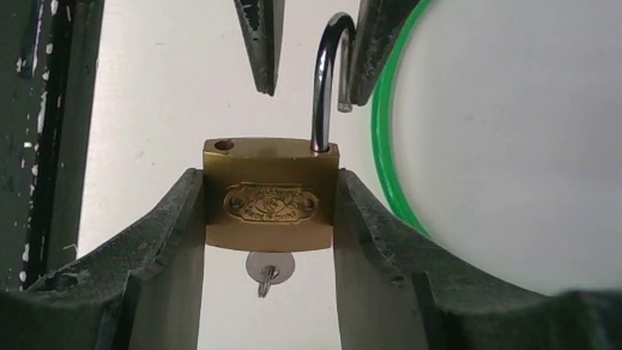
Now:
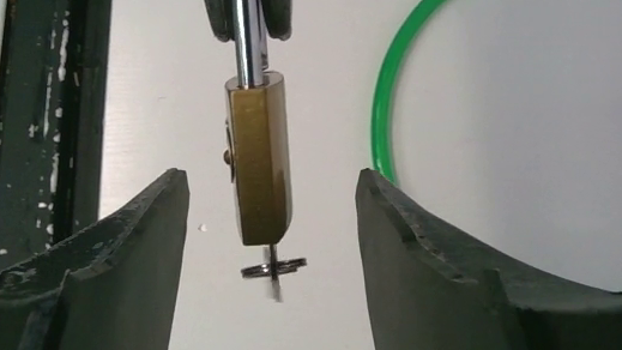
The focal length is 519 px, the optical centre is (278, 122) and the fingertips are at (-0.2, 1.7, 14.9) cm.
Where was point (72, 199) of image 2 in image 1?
[58, 140]
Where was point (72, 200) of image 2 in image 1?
[58, 141]
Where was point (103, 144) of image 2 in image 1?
[95, 86]
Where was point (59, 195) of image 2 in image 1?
[45, 136]
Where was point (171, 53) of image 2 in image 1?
out of view
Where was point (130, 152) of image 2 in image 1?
[123, 98]
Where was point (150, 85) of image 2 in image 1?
[149, 28]
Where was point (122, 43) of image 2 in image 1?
out of view
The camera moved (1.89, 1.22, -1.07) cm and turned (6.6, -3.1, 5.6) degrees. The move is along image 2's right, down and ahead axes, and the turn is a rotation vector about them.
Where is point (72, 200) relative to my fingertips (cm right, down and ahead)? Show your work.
Same point in image 1: (58, 141)
Lens distortion: small
Without the rotation = (58, 141) rotated by (-6.6, 3.1, -5.6) degrees = (94, 220)
Shift in x = 94 - 72 = 22 px
Pixels from centre = 94 - 278 = -184 px
Depth = (focal length * move right - pixels from centre * move ahead) / shift = (519 * 1.89 - (-184) * (-1.07)) / 22 = (980.91 - 196.88) / 22 = 784.03 / 22 = 35.6 cm
Right of the camera = (x - centre x) * depth / focal length = (72 - 278) * 35.6 / 519 = -14.1 cm
Down from the camera = (y - centre y) * depth / focal length = (200 - 122) * 35.6 / 519 = 5.4 cm
From the fingertips = (right, down, depth) - fingertips = (-14.1, 5.4, 35.6) - (-0.2, 1.7, 14.9) = (-13.9, 3.7, 20.7) cm
If I closed now, would that point be between the fingertips? no
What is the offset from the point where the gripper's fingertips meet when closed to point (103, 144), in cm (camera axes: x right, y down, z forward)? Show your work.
Same point in image 1: (95, 86)
Lens distortion: small
Without the rotation = (95, 86) rotated by (-6.6, 3.1, -5.6) degrees = (126, 162)
Shift in x = 126 - 103 = 23 px
Pixels from centre = 126 - 278 = -152 px
Depth = (focal length * move right - pixels from centre * move ahead) / shift = (519 * 1.89 - (-152) * (-1.07)) / 23 = (980.91 - 162.64) / 23 = 818.27 / 23 = 35.6 cm
Right of the camera = (x - centre x) * depth / focal length = (103 - 278) * 35.6 / 519 = -12.0 cm
Down from the camera = (y - centre y) * depth / focal length = (144 - 122) * 35.6 / 519 = 1.5 cm
From the fingertips = (right, down, depth) - fingertips = (-12.0, 1.5, 35.6) - (-0.2, 1.7, 14.9) = (-11.8, -0.2, 20.7) cm
If I closed now, would that point be between the fingertips? no
